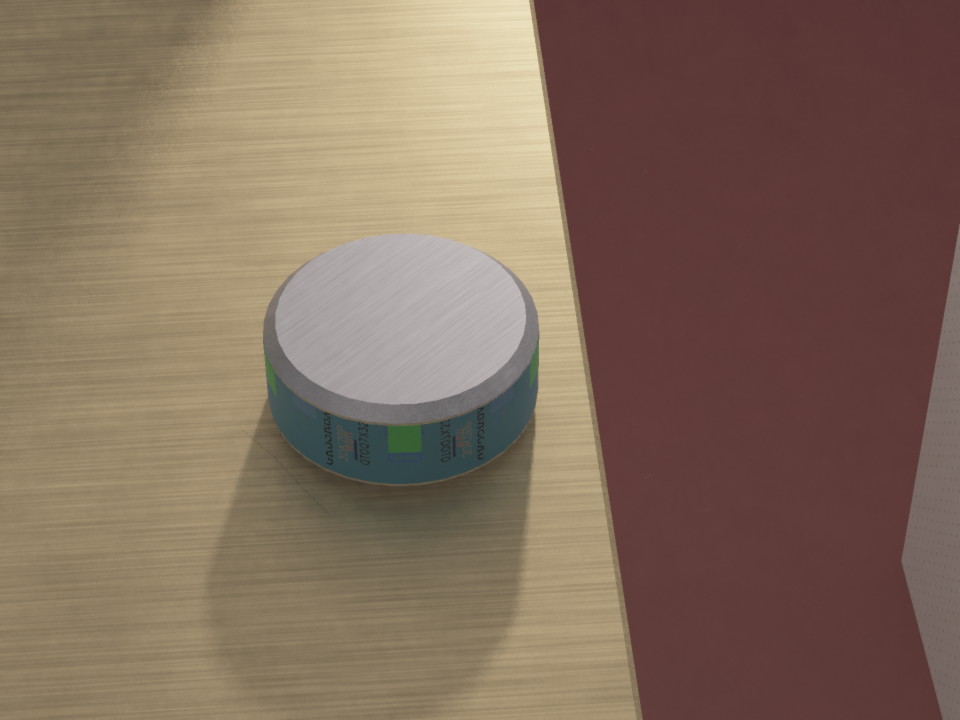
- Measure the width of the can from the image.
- It measures about 8.3 cm.
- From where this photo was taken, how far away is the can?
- 74.4 cm, roughly.
